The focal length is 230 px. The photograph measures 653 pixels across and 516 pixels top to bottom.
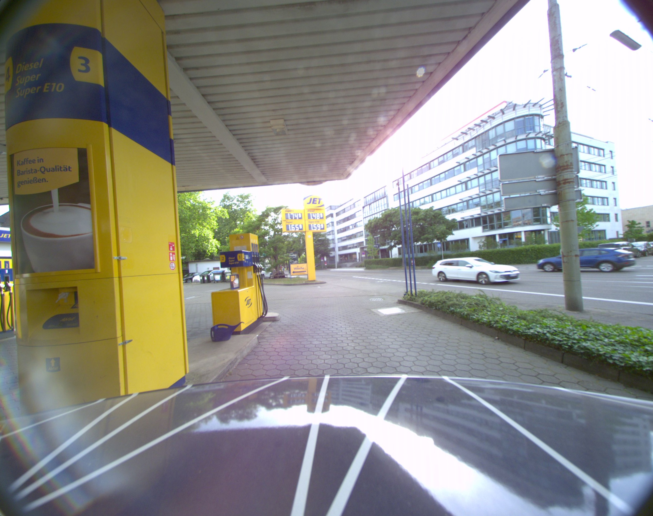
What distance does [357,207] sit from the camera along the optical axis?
2738 inches

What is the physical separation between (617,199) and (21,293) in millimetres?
75638

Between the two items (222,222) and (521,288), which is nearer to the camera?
(521,288)

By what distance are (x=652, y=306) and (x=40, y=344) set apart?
12.8 meters

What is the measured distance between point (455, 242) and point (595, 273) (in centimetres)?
2682

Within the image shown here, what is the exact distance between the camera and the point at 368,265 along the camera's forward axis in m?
43.2

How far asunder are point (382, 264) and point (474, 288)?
3456 cm

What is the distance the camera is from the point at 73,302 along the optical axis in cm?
179

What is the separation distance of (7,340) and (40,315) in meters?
0.29

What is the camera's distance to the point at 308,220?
20840 millimetres

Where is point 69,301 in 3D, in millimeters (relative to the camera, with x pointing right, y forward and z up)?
(-1994, 1772, -318)

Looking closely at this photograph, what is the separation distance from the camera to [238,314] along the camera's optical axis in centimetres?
470

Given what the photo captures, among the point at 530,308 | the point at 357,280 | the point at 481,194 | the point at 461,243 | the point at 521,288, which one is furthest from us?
the point at 461,243

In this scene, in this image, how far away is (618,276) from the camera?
12.4 meters

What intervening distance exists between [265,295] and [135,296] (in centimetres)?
1232

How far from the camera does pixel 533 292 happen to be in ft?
32.4

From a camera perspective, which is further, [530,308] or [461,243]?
[461,243]

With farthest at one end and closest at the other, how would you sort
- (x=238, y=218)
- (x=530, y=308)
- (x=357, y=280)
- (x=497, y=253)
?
(x=238, y=218) > (x=497, y=253) > (x=357, y=280) > (x=530, y=308)

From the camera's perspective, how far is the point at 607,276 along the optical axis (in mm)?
12812

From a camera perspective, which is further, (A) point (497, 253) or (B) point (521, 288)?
(A) point (497, 253)

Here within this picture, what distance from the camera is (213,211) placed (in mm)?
41712

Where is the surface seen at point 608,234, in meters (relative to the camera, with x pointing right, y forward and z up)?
(53.22, 43.56, 5.01)

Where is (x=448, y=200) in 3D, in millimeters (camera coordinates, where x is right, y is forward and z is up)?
(21335, 40565, 10673)
